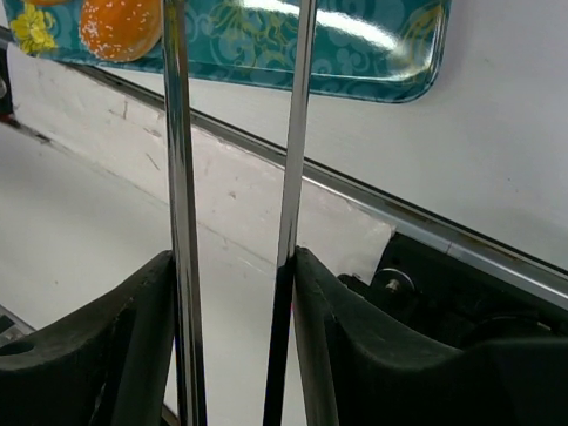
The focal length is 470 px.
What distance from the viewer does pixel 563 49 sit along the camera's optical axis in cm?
22.2

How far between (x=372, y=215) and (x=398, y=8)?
12.8 cm

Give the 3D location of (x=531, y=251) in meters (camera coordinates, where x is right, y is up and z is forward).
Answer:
(0.141, -0.022, 0.275)

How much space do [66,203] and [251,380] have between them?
0.283 m

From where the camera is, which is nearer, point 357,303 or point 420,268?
point 357,303

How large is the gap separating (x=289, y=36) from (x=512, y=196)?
0.523 ft

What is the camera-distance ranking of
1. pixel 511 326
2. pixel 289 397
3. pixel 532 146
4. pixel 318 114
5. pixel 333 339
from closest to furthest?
pixel 333 339 → pixel 532 146 → pixel 511 326 → pixel 318 114 → pixel 289 397

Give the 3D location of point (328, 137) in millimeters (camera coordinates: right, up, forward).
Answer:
(29, 49, 305)

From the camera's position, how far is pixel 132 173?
1.374 feet

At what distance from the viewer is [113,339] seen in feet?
0.255

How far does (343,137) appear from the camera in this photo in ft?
0.985

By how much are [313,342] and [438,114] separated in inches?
8.22

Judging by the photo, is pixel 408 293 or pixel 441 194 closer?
pixel 441 194

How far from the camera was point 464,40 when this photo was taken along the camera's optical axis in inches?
9.47

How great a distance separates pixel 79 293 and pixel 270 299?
0.319 metres

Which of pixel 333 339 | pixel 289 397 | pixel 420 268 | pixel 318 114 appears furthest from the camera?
pixel 289 397

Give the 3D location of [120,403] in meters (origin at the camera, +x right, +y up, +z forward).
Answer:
(-0.027, -0.031, 0.075)

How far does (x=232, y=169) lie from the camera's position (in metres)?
0.356

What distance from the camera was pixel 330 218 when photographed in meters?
0.330

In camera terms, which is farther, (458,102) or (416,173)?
(416,173)

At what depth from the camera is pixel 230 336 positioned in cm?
46.2

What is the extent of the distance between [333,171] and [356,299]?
225mm

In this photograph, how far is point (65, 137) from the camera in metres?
0.450
